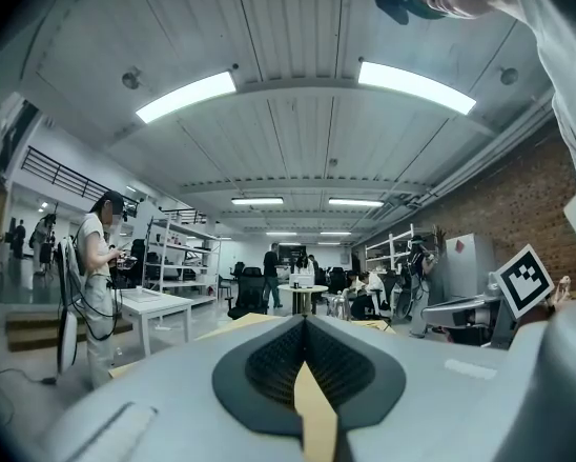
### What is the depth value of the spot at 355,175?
278.8 centimetres.

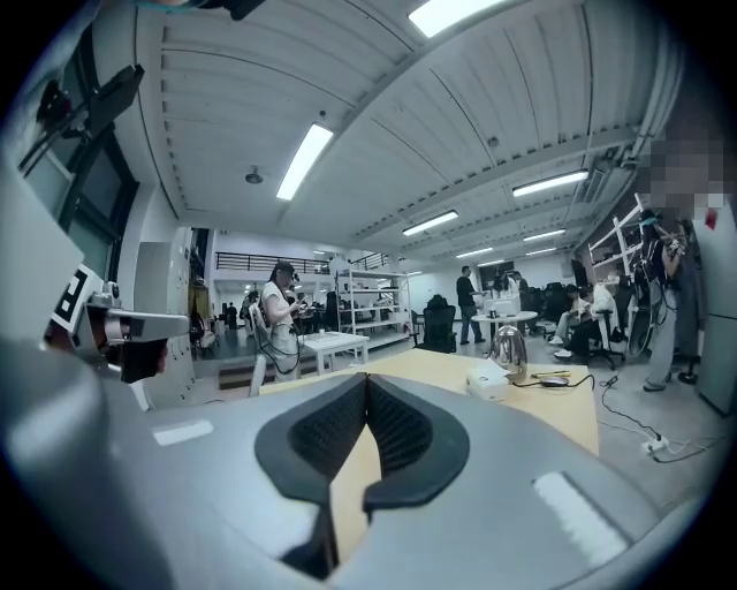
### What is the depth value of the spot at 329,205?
282.6 centimetres.

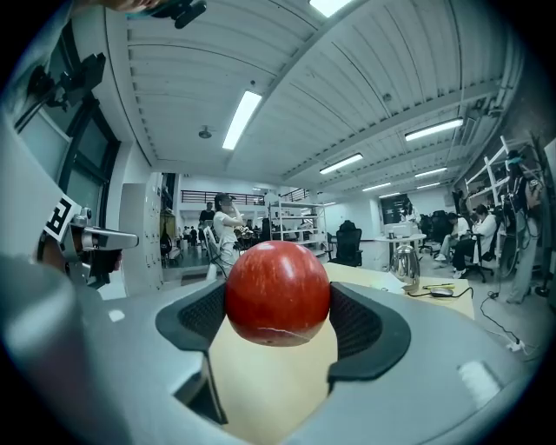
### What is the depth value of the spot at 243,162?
314.4 centimetres.

